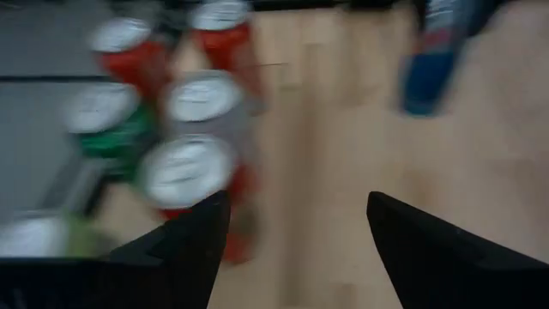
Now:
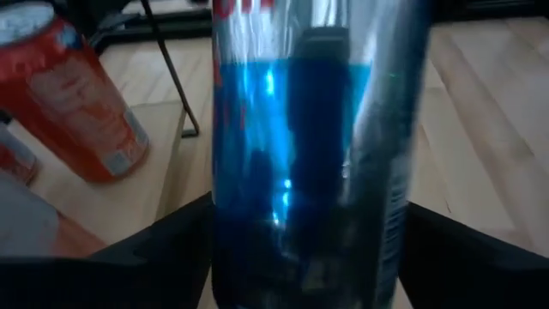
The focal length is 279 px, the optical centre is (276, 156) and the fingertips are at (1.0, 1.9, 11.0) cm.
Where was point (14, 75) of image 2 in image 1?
[227, 46]
